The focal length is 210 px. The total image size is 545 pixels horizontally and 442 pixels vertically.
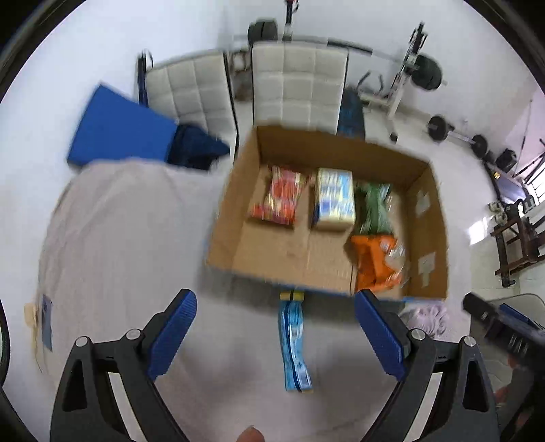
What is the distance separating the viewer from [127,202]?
1.227ft

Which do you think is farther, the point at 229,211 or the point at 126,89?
the point at 126,89

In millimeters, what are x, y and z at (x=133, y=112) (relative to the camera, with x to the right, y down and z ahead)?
(-505, -419, 527)

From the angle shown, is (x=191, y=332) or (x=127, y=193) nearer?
(x=191, y=332)

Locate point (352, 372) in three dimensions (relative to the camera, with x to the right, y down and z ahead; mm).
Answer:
(121, 226, 257)

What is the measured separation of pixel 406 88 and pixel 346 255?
2034 mm

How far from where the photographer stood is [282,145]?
0.347 m

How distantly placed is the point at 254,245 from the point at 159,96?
2.556 ft

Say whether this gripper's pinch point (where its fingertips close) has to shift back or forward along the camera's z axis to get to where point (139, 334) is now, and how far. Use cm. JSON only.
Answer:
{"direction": "back", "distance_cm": 6.5}

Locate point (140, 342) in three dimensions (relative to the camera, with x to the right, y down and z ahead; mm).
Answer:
(-54, 45, 61)

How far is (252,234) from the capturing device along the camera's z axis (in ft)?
1.123

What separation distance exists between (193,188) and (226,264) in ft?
0.597

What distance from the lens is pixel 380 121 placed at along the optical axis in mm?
1495

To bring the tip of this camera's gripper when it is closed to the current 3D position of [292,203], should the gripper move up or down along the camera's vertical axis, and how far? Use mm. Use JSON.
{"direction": "up", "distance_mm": 77}

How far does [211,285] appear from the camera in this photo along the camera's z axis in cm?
31.8

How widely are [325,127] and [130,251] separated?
2.863 feet

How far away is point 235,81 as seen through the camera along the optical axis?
1418 millimetres

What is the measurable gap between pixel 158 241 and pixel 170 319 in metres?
0.317

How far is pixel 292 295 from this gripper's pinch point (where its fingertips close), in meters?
0.169

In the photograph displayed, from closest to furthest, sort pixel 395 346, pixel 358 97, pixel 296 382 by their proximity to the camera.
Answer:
pixel 395 346 → pixel 296 382 → pixel 358 97

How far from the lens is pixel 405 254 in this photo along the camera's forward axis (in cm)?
32.3

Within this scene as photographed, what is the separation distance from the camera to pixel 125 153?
1.782 ft

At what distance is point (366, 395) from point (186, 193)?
49.2cm

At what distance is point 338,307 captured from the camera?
30.2 centimetres

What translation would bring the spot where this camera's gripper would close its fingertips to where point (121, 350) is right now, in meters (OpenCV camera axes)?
(-0.059, 0.012, -0.077)

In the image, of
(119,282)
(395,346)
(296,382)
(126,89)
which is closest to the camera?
(395,346)
